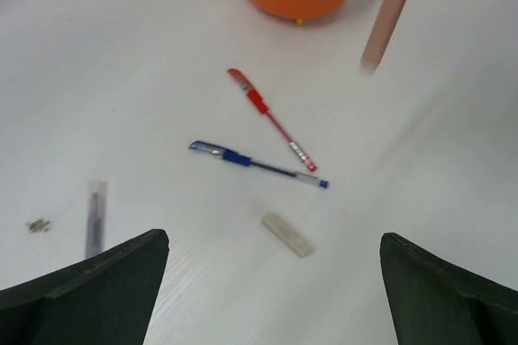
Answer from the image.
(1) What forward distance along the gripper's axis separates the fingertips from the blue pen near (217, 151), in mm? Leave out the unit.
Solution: 187
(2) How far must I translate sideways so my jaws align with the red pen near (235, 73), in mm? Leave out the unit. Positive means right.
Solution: -51
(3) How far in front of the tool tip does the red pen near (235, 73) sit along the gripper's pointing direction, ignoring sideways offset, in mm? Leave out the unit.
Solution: 276
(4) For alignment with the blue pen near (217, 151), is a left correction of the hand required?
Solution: Yes
